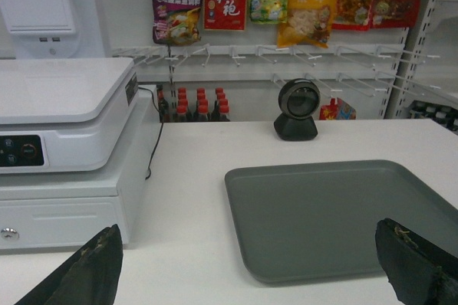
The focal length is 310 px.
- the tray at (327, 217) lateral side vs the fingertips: right
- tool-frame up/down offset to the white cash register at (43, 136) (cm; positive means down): 7.6
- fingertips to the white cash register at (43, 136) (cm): 31.7
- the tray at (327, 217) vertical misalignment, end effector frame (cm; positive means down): 24.5
